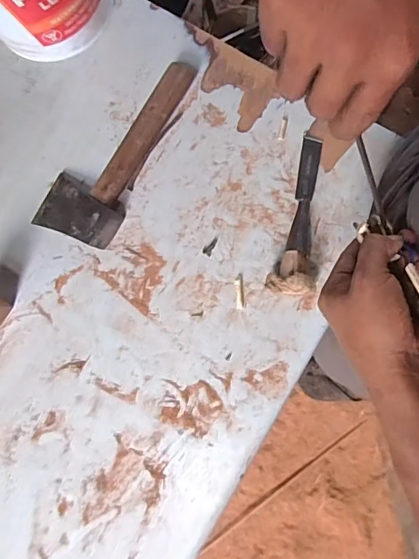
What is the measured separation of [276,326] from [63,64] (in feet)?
1.503

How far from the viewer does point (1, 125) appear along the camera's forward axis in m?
0.620

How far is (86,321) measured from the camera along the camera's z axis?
600 mm

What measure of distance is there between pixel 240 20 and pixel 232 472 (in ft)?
3.441

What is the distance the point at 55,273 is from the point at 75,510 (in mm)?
274

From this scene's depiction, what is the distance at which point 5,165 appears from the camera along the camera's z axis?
620 mm

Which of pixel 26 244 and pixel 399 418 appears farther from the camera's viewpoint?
pixel 26 244

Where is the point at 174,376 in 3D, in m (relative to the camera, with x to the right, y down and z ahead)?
(-0.037, 0.110, 0.582)

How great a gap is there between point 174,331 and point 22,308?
0.635 feet

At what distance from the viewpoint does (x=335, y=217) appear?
55.6 cm

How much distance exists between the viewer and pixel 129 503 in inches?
22.96

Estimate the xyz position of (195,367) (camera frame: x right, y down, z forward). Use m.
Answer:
(-0.012, 0.100, 0.578)

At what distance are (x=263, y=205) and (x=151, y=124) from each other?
7.06 inches

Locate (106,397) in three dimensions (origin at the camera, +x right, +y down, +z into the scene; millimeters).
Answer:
(-117, 133, 592)

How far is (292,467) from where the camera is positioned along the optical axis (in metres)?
1.305

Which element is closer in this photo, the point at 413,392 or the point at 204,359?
the point at 413,392

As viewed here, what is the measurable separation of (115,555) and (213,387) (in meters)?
0.206

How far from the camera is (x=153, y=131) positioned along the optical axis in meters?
0.573

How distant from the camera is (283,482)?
50.77 inches

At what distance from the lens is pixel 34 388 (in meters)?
0.605
